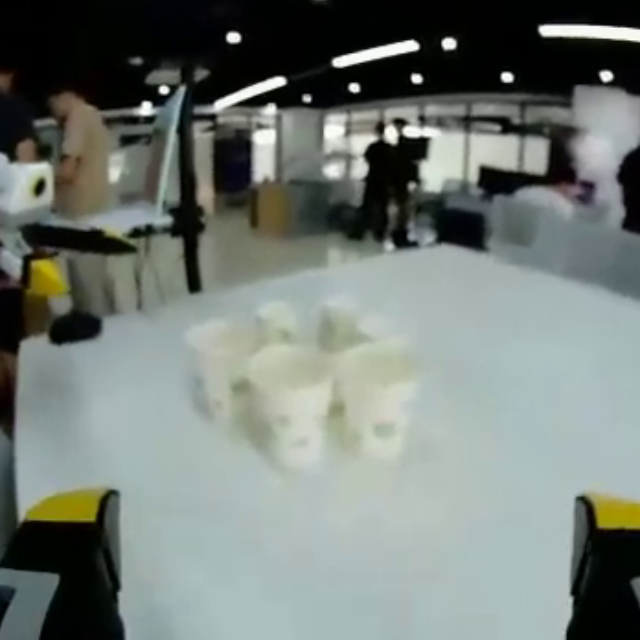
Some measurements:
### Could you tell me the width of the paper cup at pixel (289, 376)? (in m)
0.058 meters.

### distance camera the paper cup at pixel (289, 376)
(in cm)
30.9 centimeters.

